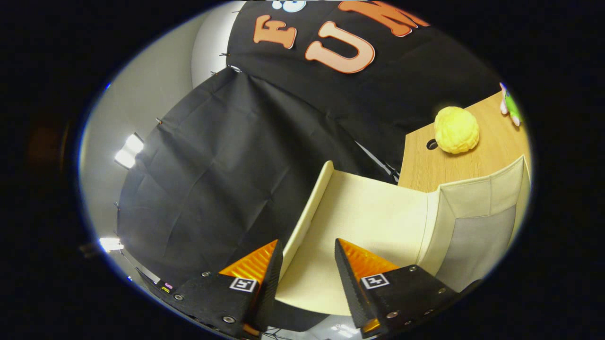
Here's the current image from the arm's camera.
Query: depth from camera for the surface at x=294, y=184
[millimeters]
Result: 776
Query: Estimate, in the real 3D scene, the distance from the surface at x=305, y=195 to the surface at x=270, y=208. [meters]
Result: 0.195
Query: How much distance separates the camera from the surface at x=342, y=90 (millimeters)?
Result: 674
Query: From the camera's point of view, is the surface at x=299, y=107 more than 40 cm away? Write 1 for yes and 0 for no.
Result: 1
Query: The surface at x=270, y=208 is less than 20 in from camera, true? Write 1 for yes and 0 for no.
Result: 0
